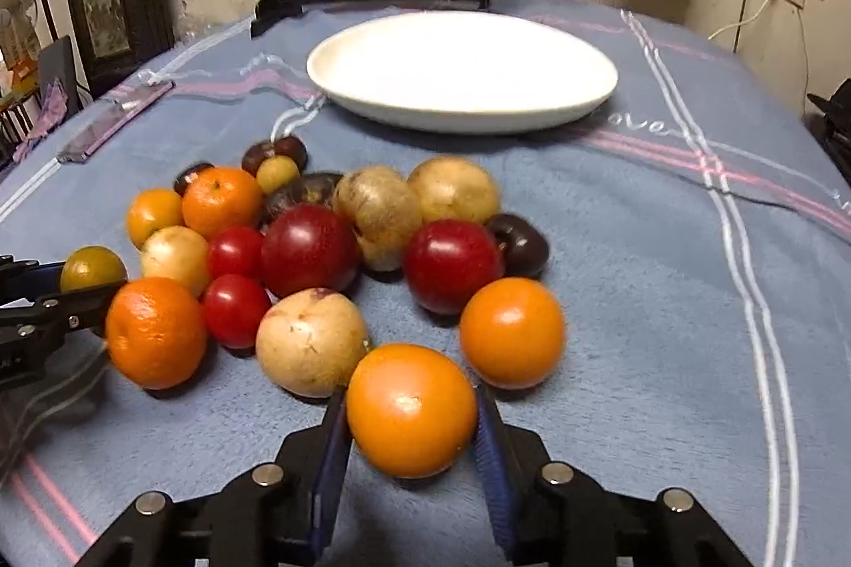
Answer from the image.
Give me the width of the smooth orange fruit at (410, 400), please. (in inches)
About 1.3 in.
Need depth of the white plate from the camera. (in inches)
About 12.5 in.
